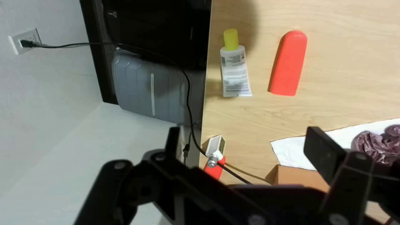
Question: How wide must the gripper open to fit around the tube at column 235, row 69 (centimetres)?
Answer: Close to 4.2 centimetres.

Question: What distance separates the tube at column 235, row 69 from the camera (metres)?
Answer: Somewhere near 0.385 metres.

